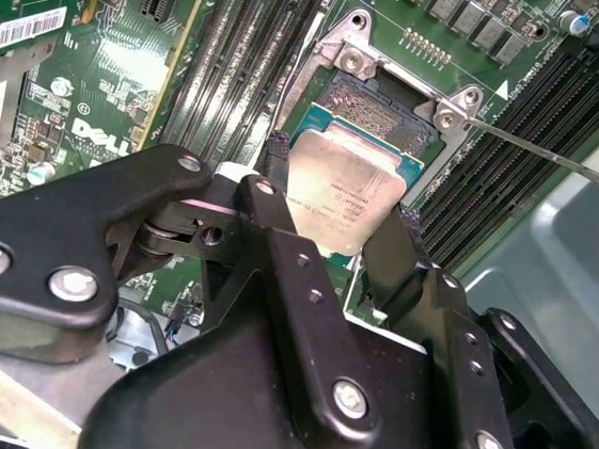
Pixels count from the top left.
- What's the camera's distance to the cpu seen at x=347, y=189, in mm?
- Estimated at 146 mm.
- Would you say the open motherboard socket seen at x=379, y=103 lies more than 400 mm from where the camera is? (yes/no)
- no
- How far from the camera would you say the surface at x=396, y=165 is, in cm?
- That's 14.6 cm.
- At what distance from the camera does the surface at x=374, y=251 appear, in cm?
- About 15.2 cm.
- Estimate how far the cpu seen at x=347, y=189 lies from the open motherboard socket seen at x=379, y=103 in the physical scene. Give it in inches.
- Roughly 1.9 in.
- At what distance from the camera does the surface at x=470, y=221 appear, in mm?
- I'd estimate 202 mm.
